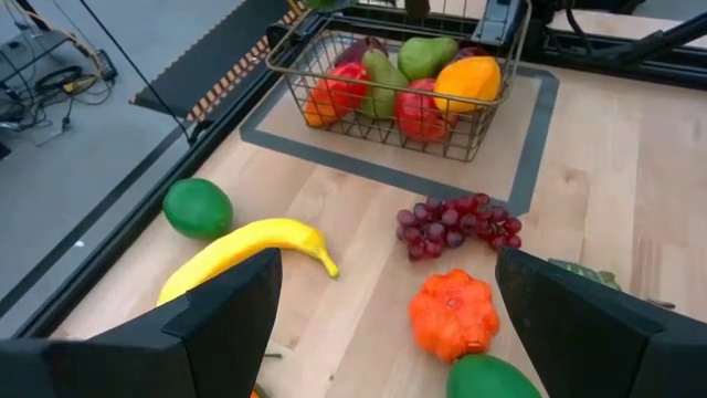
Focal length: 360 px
Operator: Split the photo with one vertical cut so the orange pumpkin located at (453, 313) and the banana land in different parts: is the banana in the left or right part?
Robot: left
Operator: If you crop this photo a little at a time from the top edge, which of the orange pumpkin or the banana gets cut off first?
Robot: the banana
Operator: On a mirror-reversed display of this view, which side of the orange pumpkin would the green lime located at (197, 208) show up on, left or right?
Robot: right
Operator: Starting at the middle of the photo, does the path to the green lime head towards or away from the right border?
Robot: away from
